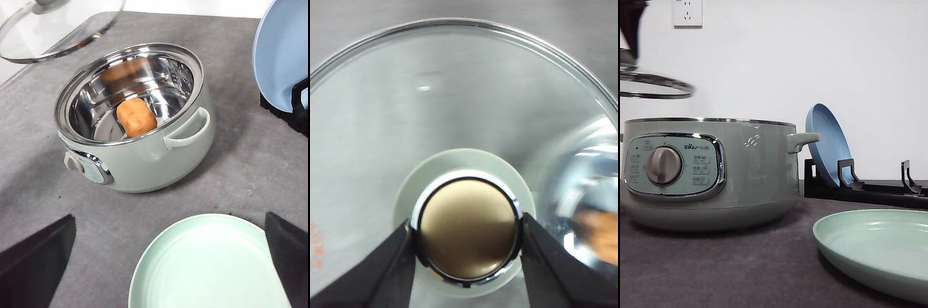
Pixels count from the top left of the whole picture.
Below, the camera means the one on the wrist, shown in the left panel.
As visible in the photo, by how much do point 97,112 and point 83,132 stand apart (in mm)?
63

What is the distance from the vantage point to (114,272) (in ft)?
1.35

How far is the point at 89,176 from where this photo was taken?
1.477 feet

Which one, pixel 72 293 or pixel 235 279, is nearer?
pixel 235 279

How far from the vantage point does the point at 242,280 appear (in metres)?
0.35

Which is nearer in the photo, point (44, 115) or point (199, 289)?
point (199, 289)

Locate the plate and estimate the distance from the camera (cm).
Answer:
(209, 270), 36.6 cm

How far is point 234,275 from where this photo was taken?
1.161 feet

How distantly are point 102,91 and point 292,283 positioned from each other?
472mm

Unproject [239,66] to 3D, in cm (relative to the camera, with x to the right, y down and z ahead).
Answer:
(18.6, -19.1, 62.3)

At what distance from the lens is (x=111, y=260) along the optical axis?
42.3cm

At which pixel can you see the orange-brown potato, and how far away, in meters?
[135,117], 0.461 meters

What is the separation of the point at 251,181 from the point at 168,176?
129mm

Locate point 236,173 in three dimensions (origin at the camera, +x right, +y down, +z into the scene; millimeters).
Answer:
(131, 31, 455)

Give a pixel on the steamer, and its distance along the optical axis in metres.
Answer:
(146, 160), 0.398 metres

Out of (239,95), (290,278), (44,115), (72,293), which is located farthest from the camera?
(44,115)

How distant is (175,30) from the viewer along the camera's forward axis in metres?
0.80

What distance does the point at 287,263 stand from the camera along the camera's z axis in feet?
0.34

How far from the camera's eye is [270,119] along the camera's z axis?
504 millimetres

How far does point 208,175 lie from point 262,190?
0.09 metres
